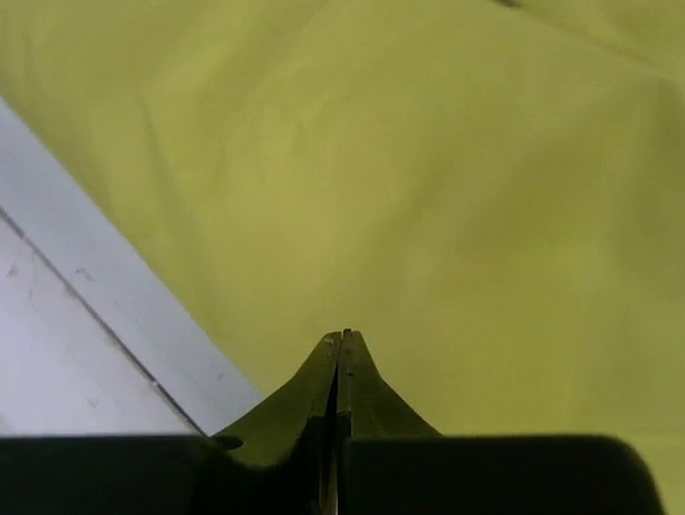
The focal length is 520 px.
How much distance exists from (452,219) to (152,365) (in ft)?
0.576

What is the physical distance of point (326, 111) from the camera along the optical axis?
217mm

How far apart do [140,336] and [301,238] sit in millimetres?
120

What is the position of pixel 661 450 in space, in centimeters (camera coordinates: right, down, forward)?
(11.6, 7.0, 18.0)

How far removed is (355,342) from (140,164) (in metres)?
0.170

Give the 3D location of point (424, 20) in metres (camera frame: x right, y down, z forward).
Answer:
(0.032, -0.093, 0.207)

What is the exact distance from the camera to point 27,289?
0.307 metres

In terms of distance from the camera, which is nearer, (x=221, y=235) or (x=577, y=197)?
(x=577, y=197)

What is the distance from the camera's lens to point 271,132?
0.742 feet

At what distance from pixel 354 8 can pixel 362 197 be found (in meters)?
0.082

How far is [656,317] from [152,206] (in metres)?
0.220

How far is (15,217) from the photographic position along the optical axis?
314 mm

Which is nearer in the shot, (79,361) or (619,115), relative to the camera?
(619,115)

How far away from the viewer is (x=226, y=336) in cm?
23.7

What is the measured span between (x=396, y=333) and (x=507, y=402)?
49 mm

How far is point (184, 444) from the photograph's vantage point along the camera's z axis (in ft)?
0.111

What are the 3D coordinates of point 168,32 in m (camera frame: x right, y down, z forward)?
(-0.086, -0.111, 0.263)

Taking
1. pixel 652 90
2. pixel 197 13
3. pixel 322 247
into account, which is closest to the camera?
pixel 652 90

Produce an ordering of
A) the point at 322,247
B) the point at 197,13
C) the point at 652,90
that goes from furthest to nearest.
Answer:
the point at 197,13 > the point at 322,247 > the point at 652,90

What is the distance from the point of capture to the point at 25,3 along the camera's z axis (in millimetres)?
307

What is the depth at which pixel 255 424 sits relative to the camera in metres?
0.083

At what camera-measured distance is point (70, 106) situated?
282 millimetres

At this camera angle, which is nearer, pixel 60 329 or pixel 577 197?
pixel 577 197
